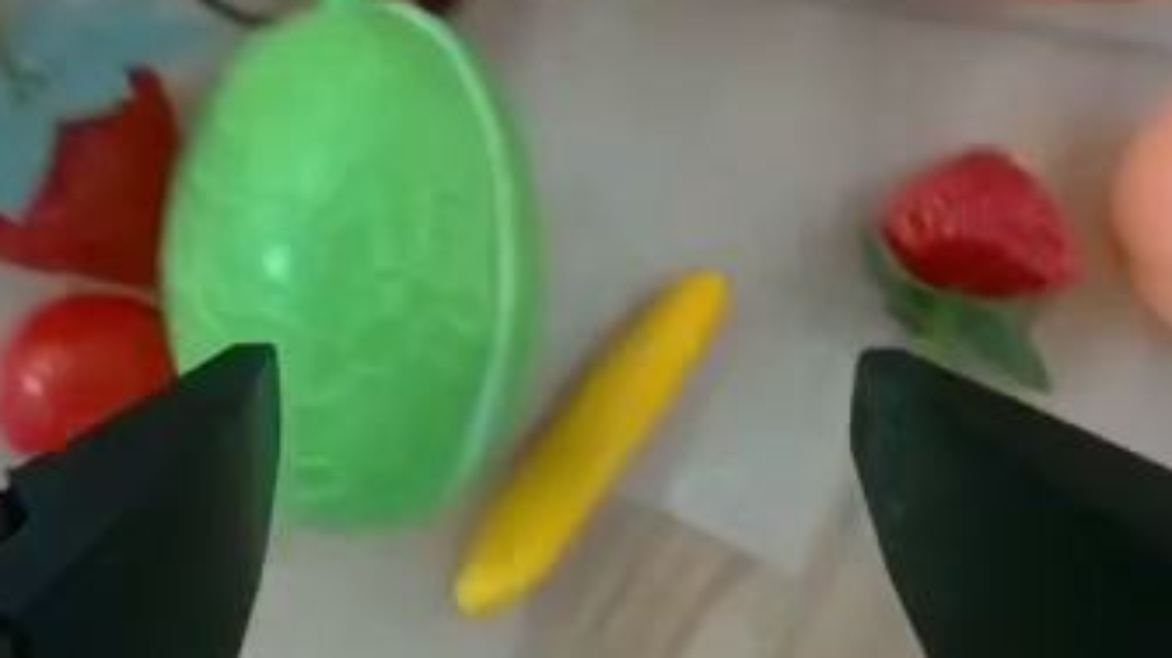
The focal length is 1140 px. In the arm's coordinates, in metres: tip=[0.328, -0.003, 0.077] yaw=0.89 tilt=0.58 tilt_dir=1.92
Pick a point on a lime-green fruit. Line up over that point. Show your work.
Lime-green fruit: pixel (355, 239)
Going straight down, the gripper lands at: (469, 385)
Gap right in the picture ≈ -0.015 m
Gap up in the picture ≈ 0.017 m
Picture right, in the arm's axes = (cos(yaw), sin(yaw)) = (cos(0.89), sin(0.89)) = (0.629, 0.777)
Picture up, in the arm's axes = (-sin(yaw), cos(yaw)) = (-0.777, 0.629)
Move = gap right × picture right + gap up × picture up = -0.015 × (0.629, 0.777) + 0.017 × (-0.777, 0.629) = (-0.023, -0.001) m
New position = tip + move = (0.328, -0.003) + (-0.023, -0.001) = (0.305, -0.004) m
Distance to move = √((-0.023)² + (-0.001)²) = 0.023 m
Lined up before moving (within 0.02 m)? 0.023 ≥ 0.02, so no
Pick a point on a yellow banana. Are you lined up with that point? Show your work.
Yellow banana: pixel (589, 428)
Going straight down, the gripper lands at: (469, 385)
Gap right in the picture ≈ 0.031 m
Gap up in the picture ≈ -0.008 m
Picture right, in the arm's axes = (cos(yaw), sin(yaw)) = (cos(0.89), sin(0.89)) = (0.629, 0.777)
Picture up, in the arm's axes = (-sin(yaw), cos(yaw)) = (-0.777, 0.629)
Move = gap right × picture right + gap up × picture up = 0.031 × (0.629, 0.777) + (-0.008) × (-0.777, 0.629) = (0.026, 0.019) m
New position = tip + move = (0.328, -0.003) + (0.026, 0.019) = (0.354, 0.016) m
Distance to move = √(0.026² + 0.019²) = 0.032 m
Lined up (within 0.02 m)? 0.032 ≥ 0.02, so no
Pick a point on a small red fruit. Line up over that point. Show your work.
Small red fruit: pixel (71, 369)
Going straight down, the gripper lands at: (469, 385)
Gap right in the picture ≈ -0.047 m
Gap up in the picture ≈ 0.002 m
Picture right, in the arm's axes = (cos(yaw), sin(yaw)) = (cos(0.89), sin(0.89)) = (0.629, 0.777)
Picture up, in the arm's axes = (-sin(yaw), cos(yaw)) = (-0.777, 0.629)
Move = gap right × picture right + gap up × picture up = -0.047 × (0.629, 0.777) + 0.002 × (-0.777, 0.629) = (-0.031, -0.035) m
New position = tip + move = (0.328, -0.003) + (-0.031, -0.035) = (0.297, -0.038) m
Distance to move = √((-0.031)² + (-0.035)²) = 0.047 m
Lined up before moving (within 0.02 m)? 0.047 ≥ 0.02, so no
